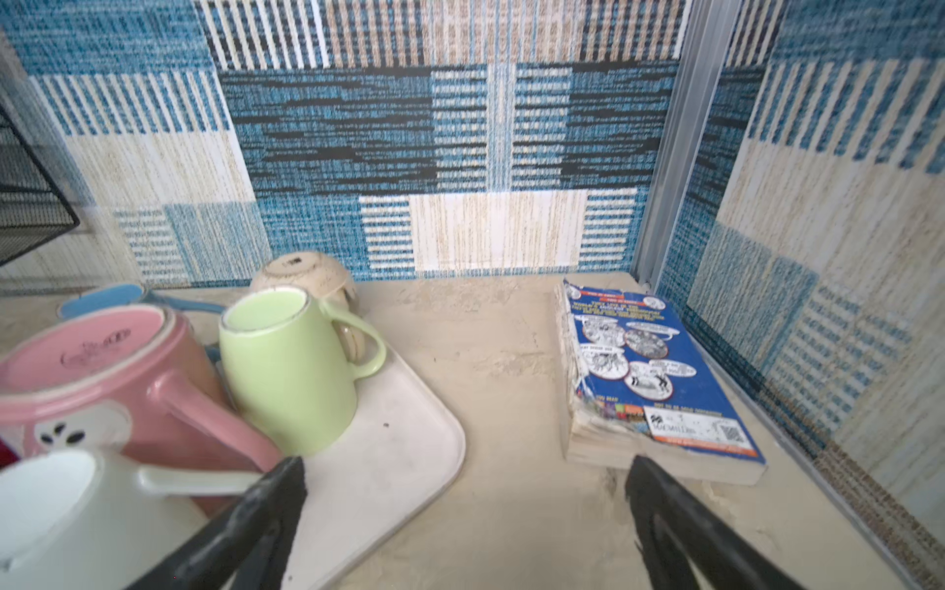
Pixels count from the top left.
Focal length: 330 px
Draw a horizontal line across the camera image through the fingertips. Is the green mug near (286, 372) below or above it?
above
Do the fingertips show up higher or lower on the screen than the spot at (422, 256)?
lower
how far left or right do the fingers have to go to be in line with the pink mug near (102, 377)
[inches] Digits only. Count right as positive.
-7.0
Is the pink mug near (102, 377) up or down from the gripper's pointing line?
down
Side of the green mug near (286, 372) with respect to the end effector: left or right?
left
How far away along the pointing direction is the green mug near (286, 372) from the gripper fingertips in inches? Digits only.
4.7
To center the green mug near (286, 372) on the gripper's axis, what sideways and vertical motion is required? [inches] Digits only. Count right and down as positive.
(-4.8, 2.4)
